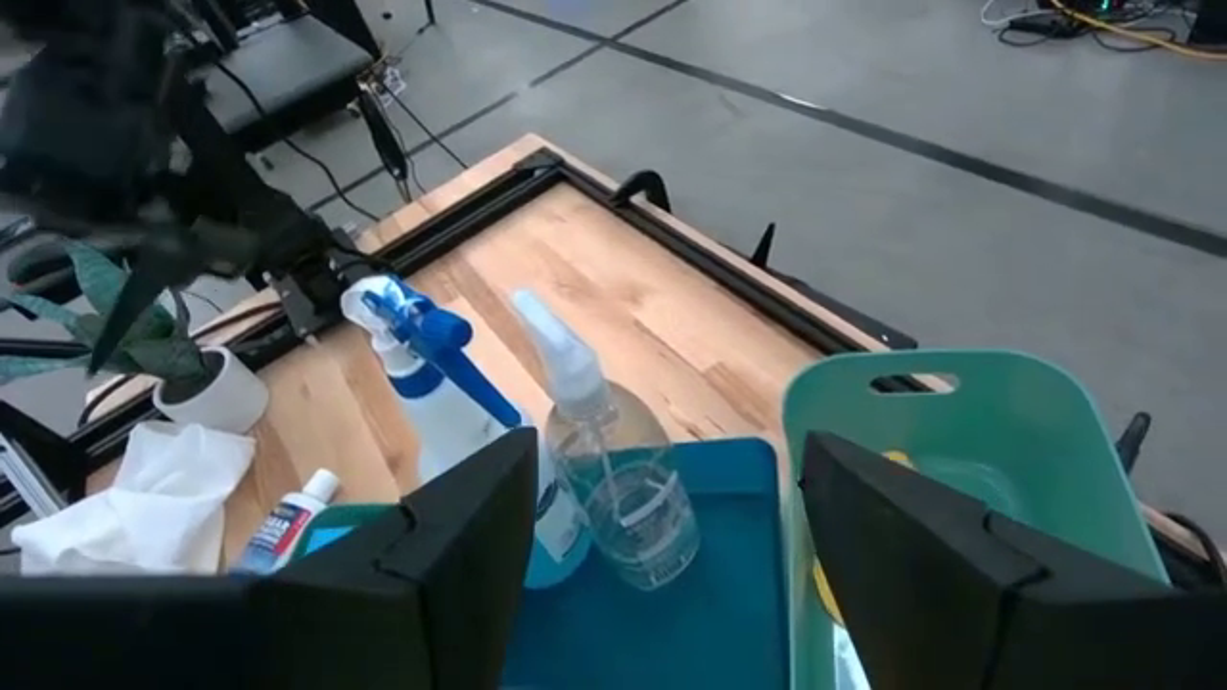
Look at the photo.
> How far into the scene is the blue tray at <610, 635>, counting from the camera?
Its depth is about 0.478 m.
> Width across the bottle at <606, 441>, please.
Probably around 0.069 m.
> How far does the camera sit from the bottle at <606, 441>?
The camera is 0.379 m from the bottle at <606, 441>.
